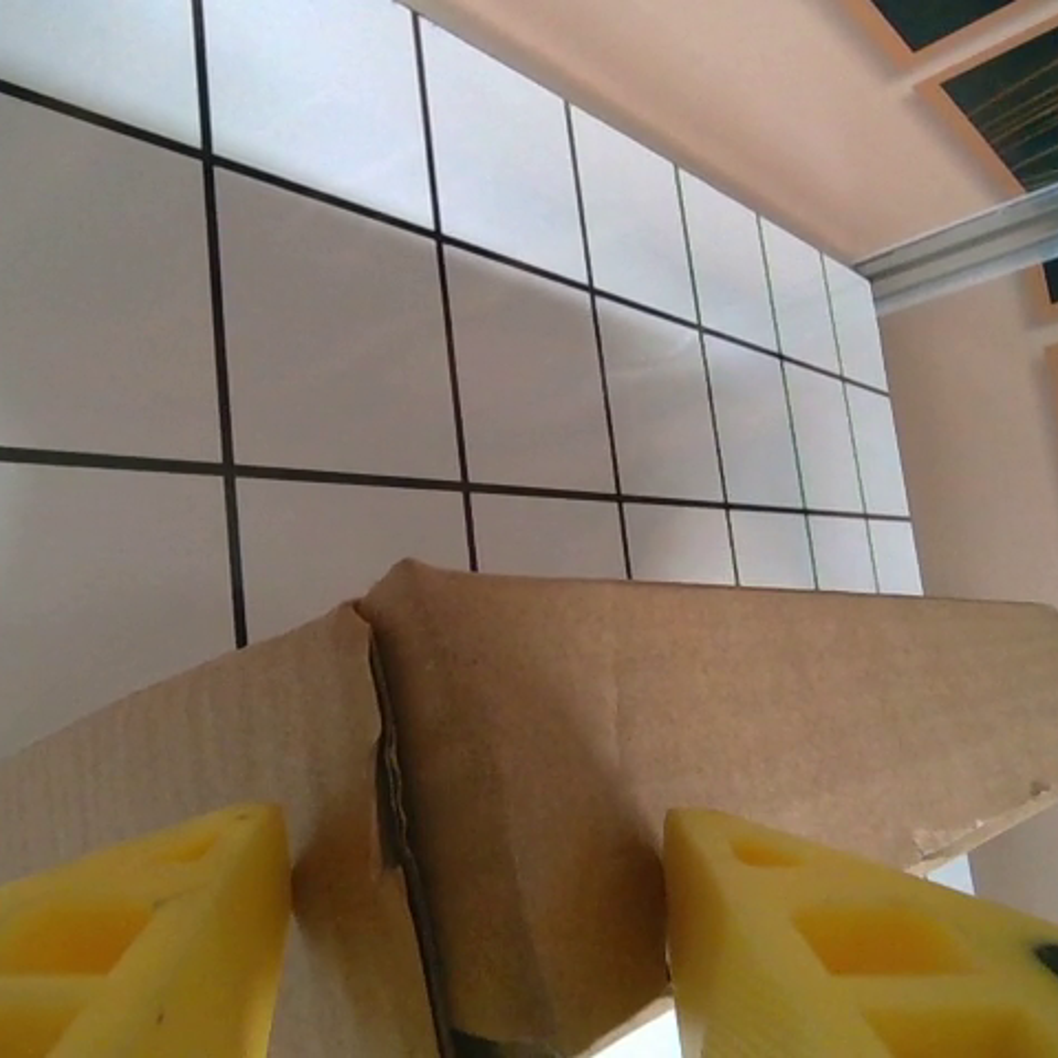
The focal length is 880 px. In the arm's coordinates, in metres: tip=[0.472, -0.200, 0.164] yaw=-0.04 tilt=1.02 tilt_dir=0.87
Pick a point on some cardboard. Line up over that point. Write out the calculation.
Cardboard: at (552, 699)
Spot straight below the gripper: (469, 851)
Gap right in the image ≈ 0.005 m
Gap up in the image ≈ 0.016 m
Image right, in the arm's axes = (cos(yaw), sin(yaw)) = (cos(-0.04), sin(-0.04)) = (0.999, -0.040)
Image up, in the arm's axes = (-sin(yaw), cos(yaw)) = (0.040, 0.999)
Move = gap right × image right + gap up × image up = 0.005 × (0.999, -0.040) + 0.016 × (0.040, 0.999) = (0.006, 0.016) m
Target = tip + move = (0.472, -0.200) + (0.006, 0.016) = (0.478, -0.184) m
Distance to move = √(0.006² + 0.016²) = 0.017 m
Lined up before moving (within 0.02 m)? 0.017 < 0.02, so yes
